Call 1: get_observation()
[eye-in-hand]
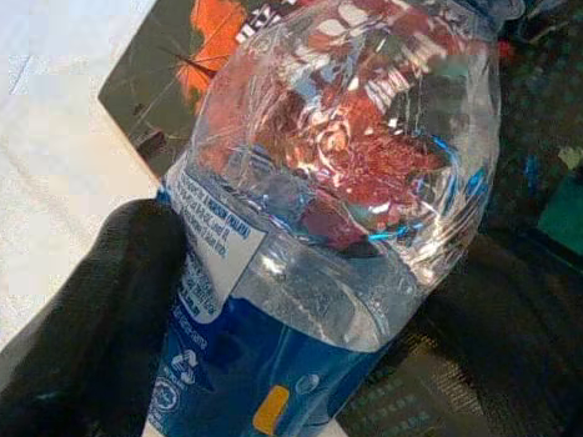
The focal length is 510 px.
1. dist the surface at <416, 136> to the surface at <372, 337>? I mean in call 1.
3.7 centimeters
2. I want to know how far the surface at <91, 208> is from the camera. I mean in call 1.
18.6 centimeters
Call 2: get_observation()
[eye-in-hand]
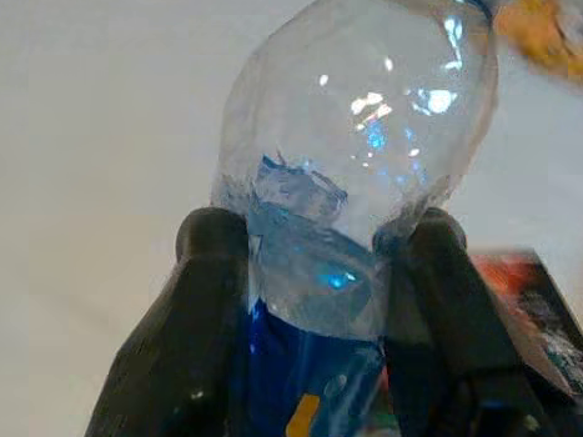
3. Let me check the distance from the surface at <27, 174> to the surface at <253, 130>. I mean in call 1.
15.7 centimeters
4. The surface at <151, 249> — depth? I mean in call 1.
8.4 centimeters
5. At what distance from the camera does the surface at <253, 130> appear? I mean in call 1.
9.0 centimeters
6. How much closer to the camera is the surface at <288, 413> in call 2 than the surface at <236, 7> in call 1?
4.7 centimeters
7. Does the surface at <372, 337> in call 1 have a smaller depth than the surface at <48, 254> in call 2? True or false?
true
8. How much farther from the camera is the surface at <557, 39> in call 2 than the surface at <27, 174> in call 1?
45.6 centimeters
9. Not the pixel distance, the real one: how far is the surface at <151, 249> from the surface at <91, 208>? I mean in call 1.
11.5 centimeters
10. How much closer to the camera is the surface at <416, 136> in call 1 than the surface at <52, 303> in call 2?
24.1 centimeters
